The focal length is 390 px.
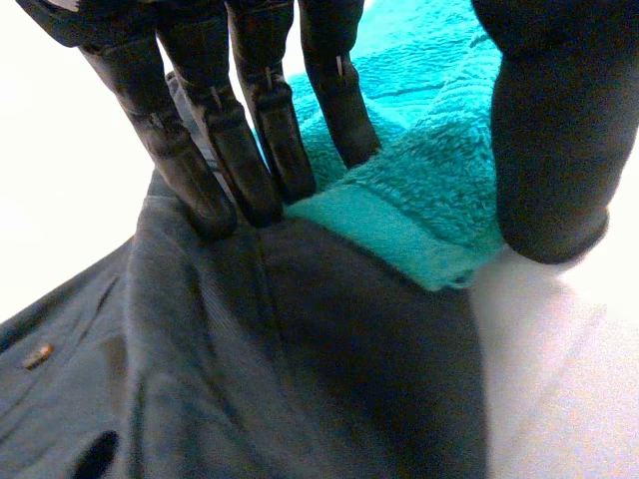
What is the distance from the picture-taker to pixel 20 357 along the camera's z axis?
219 mm

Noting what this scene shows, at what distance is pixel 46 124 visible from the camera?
1.537 feet

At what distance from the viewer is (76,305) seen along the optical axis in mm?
249

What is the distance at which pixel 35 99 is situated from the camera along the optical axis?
459 mm

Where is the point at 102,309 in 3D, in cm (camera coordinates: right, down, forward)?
(-12.6, 3.9, 22.6)

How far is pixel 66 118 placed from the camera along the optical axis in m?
0.476

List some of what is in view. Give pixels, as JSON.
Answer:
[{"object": "dark garment", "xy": [301, 349]}]

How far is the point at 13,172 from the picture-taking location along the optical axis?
464 mm

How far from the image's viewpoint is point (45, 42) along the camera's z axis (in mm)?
453

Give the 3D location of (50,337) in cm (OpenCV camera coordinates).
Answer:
(-15.9, 5.6, 22.8)

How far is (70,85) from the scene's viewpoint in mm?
471
